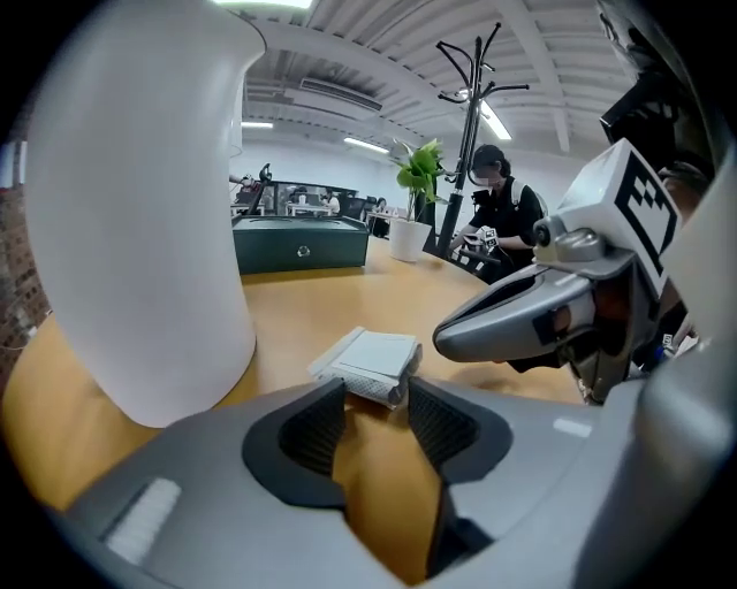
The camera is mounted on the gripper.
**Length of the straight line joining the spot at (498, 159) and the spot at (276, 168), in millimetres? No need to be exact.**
5038

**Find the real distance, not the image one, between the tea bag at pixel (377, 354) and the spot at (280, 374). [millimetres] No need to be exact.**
74

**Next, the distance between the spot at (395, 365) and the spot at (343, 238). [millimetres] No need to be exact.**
248

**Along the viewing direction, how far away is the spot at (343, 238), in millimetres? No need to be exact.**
298

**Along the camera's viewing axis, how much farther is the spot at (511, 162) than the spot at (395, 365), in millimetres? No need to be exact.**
2063

